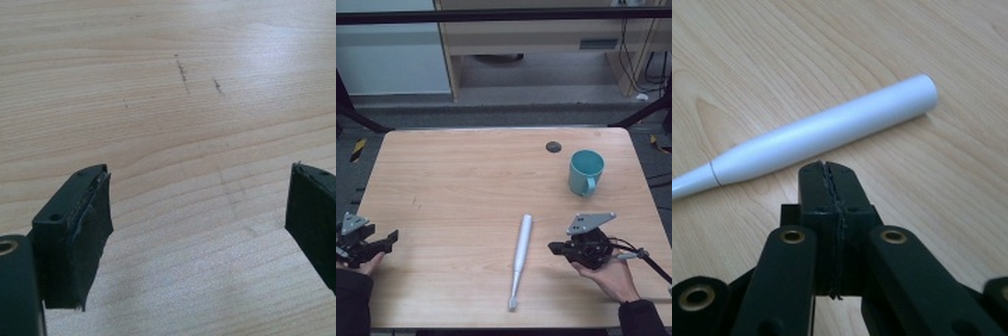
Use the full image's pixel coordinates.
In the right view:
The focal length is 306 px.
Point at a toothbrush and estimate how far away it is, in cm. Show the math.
Location: (796, 143)
Edge pixels: (752, 139), (765, 174)
Apparent size = √((765 - 752)² + (174 - 139)²) = 37 px
True size ≈ 2.4 cm
Distance from the camera = focal length · true size / apparent size = 306 · 2.4 / 37 = 19.8 cm
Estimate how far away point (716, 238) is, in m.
0.179
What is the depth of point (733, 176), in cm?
18.5
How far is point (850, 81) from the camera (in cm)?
23.1
